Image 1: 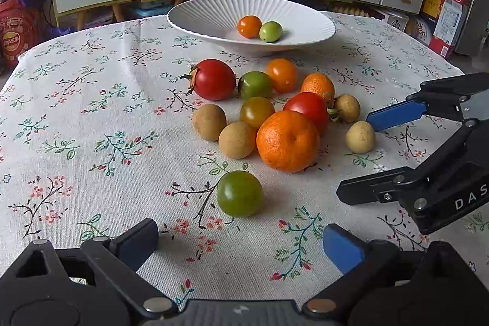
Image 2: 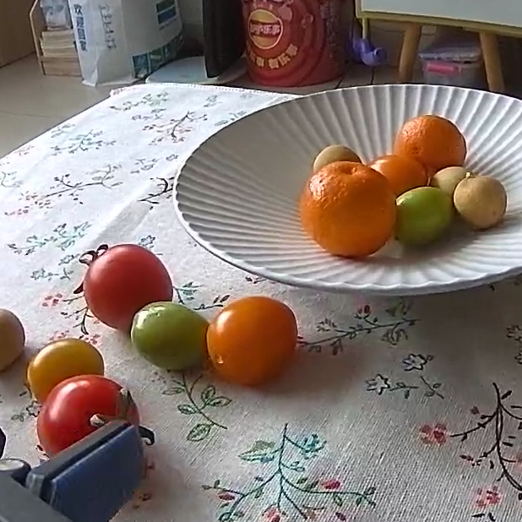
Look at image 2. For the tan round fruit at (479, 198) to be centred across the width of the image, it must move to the left.
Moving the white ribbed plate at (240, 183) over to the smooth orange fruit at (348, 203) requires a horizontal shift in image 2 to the right.
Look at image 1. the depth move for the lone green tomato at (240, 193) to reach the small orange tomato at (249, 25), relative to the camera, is farther
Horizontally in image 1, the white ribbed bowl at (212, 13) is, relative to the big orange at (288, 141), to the left.
